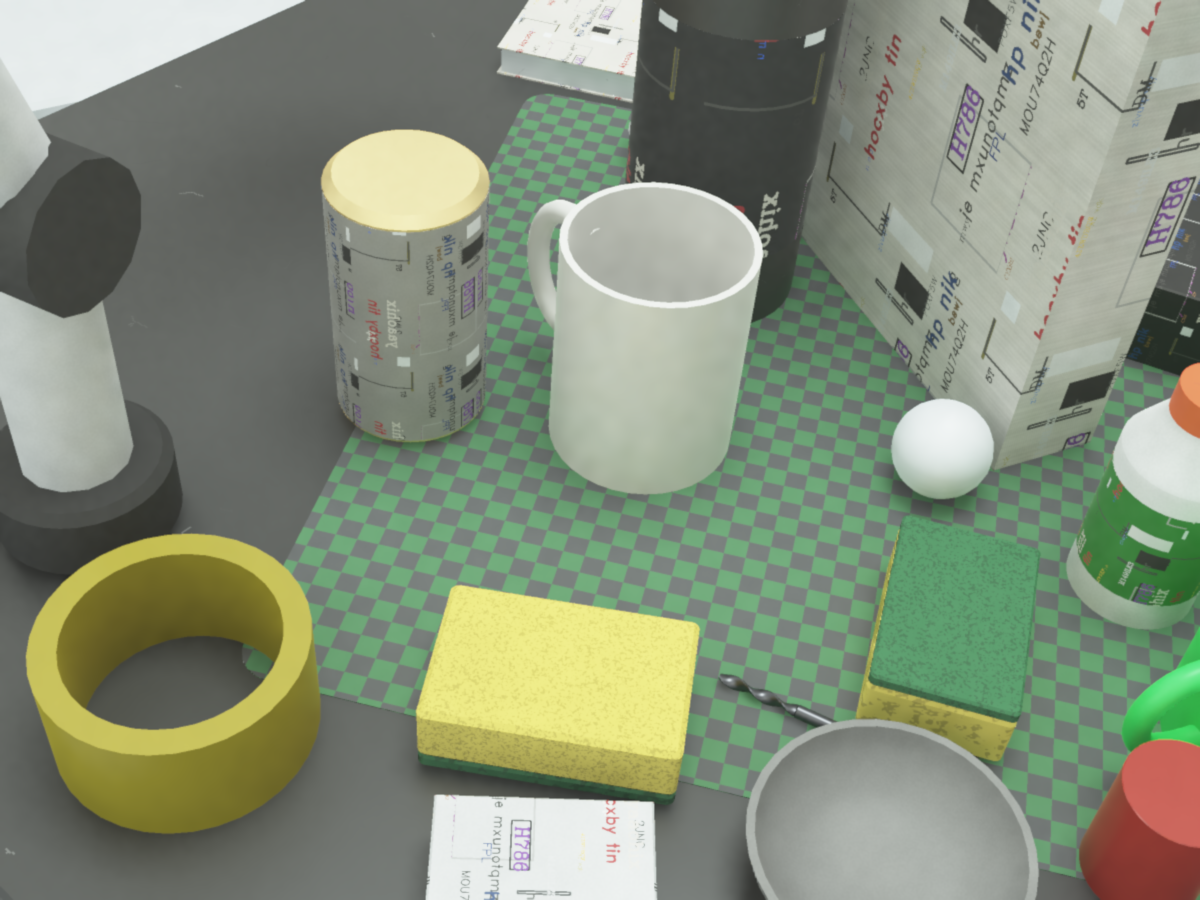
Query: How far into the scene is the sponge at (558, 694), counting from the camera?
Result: 53.6 cm
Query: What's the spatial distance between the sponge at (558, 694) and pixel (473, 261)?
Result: 18.1 cm
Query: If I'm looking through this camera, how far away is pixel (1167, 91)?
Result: 54.6 cm
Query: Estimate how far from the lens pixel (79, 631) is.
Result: 53.9 cm
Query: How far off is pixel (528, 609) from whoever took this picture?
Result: 56.2 cm
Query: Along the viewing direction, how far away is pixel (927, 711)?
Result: 55.6 cm
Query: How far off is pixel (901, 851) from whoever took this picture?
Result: 53.3 cm
